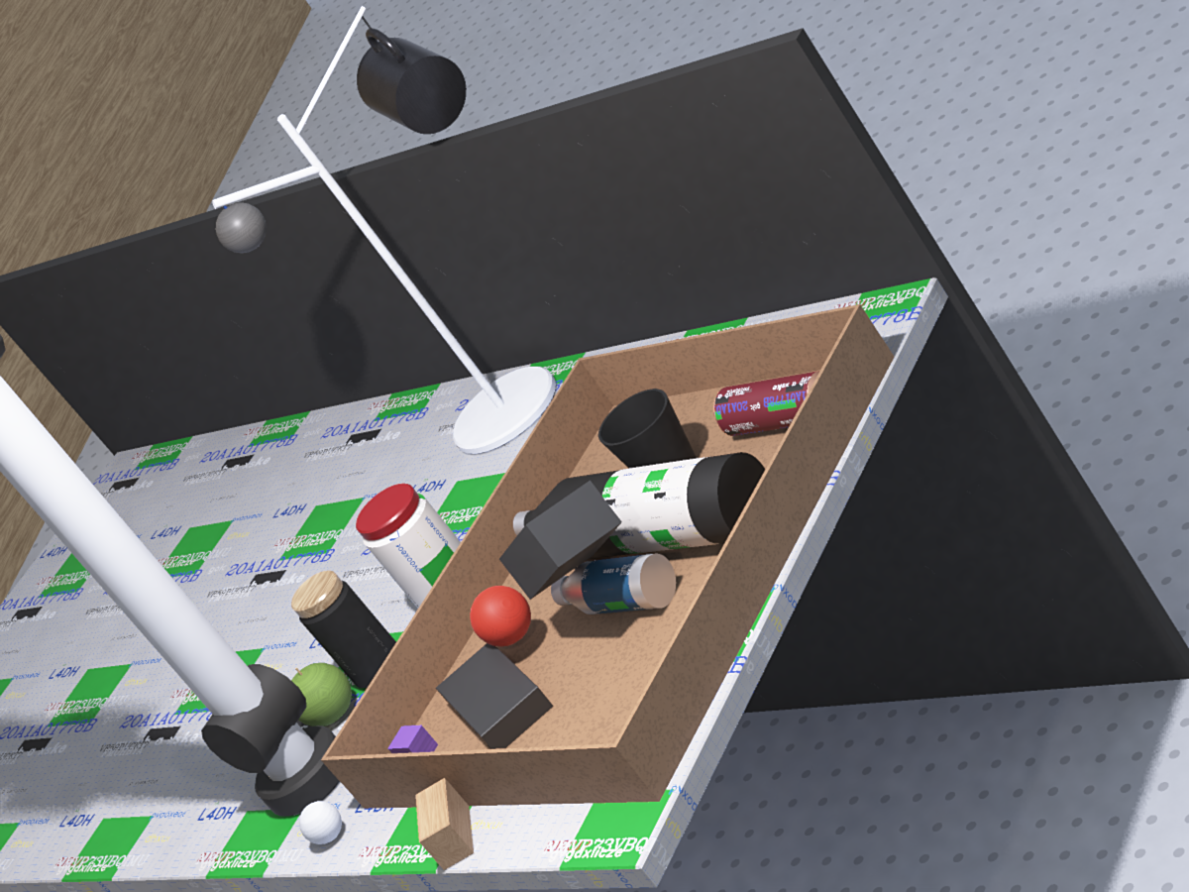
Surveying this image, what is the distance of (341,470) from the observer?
3084 millimetres

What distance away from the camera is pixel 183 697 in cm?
285.8

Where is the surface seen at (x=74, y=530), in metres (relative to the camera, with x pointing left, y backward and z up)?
(0.502, -2.335, -0.082)

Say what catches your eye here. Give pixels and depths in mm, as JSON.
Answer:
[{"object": "cup", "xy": [645, 431], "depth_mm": 2534}, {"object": "ball", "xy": [320, 823], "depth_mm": 2416}]

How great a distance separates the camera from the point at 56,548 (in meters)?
3.415

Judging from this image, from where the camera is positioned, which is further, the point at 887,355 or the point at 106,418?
the point at 106,418

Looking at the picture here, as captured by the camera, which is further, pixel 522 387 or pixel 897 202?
pixel 522 387

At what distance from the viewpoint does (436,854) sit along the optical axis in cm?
228.1

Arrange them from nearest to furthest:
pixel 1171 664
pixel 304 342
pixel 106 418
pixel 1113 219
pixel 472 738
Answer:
pixel 472 738, pixel 1171 664, pixel 304 342, pixel 106 418, pixel 1113 219

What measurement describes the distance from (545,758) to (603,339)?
2.665 feet

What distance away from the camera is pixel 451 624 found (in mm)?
2566

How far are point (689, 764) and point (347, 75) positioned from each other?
4.561 meters

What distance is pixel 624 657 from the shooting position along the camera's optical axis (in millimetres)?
2387

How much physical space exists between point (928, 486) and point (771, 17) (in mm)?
2504

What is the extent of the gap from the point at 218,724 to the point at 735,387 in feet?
2.107

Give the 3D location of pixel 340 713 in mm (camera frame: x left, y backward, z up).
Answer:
(273, -2595, -287)

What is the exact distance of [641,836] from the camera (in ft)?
7.087

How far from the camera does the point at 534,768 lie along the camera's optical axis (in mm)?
2241
